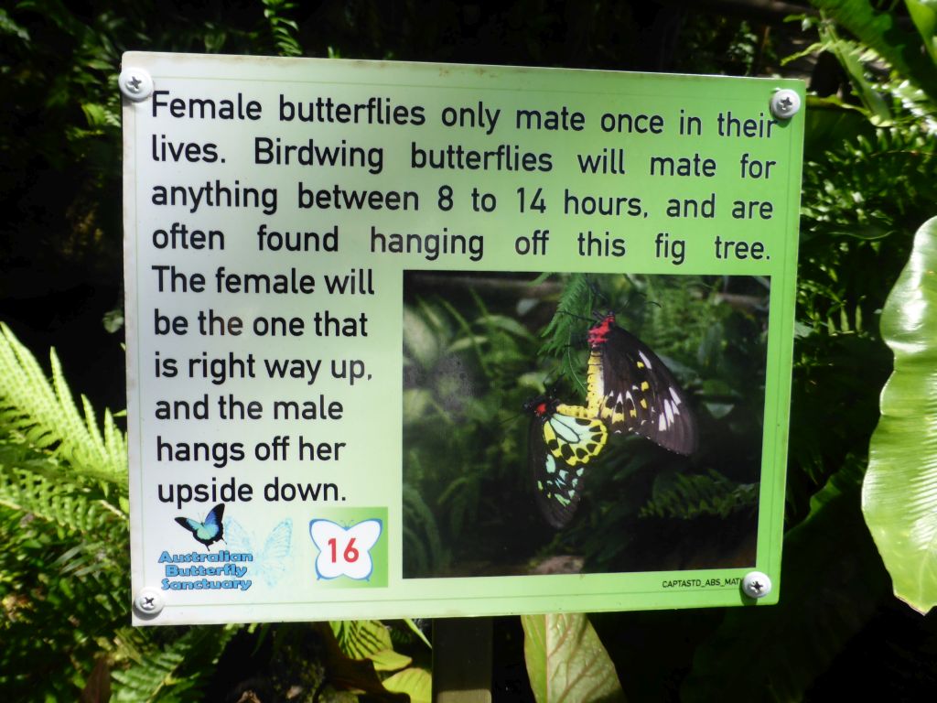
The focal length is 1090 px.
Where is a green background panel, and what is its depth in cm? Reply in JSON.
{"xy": [386, 306], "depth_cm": 48.4}
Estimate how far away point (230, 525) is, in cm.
48.7
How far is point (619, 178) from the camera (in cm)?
49.2
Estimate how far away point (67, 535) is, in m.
0.686
